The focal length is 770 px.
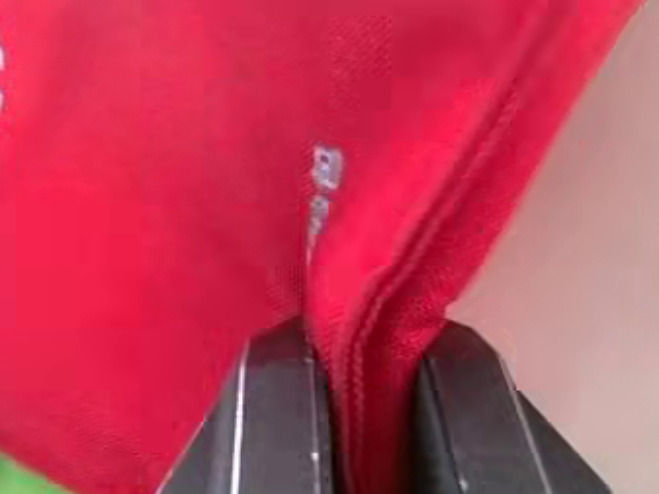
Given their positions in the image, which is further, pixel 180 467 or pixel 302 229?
pixel 302 229

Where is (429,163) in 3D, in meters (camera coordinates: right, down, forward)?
(0.009, -0.008, 0.072)

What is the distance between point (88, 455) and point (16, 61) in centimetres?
6.9

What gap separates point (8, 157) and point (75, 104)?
0.74 inches

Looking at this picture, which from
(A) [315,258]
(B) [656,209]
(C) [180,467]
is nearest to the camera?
(C) [180,467]

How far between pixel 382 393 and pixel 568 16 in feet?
0.12

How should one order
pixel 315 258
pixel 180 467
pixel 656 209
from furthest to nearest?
pixel 656 209
pixel 315 258
pixel 180 467

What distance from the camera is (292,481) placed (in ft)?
0.20

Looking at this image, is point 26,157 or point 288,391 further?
point 26,157

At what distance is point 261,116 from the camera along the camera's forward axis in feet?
0.33

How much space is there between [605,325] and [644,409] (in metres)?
0.01

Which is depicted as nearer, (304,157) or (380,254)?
(380,254)

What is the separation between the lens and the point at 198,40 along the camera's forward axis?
10.6 centimetres

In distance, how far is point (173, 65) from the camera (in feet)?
0.36

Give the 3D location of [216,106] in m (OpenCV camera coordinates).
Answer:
(-0.016, -0.019, 0.105)

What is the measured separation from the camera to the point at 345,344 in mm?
70

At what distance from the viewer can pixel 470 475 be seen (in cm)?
6.2

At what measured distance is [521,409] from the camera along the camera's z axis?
0.07 meters

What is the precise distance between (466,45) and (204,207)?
45mm

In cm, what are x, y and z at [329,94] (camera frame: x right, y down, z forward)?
(0.0, -1.8, 9.0)

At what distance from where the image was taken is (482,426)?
0.215 ft

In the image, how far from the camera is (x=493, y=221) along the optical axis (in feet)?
0.24
